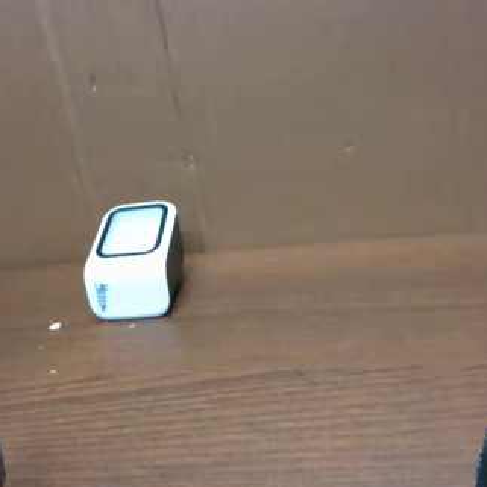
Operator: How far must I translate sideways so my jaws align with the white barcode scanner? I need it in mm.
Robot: left by 105
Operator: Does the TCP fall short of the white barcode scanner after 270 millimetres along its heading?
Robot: Yes
